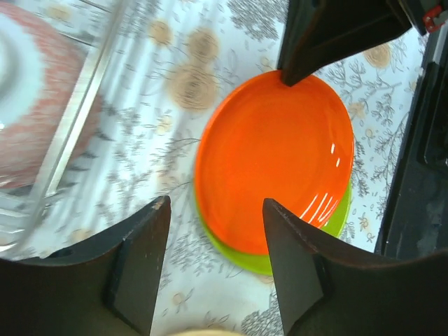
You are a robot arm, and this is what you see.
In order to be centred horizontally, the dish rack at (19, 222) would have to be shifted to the right.
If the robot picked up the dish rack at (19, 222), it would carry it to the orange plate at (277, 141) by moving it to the right in the frame.
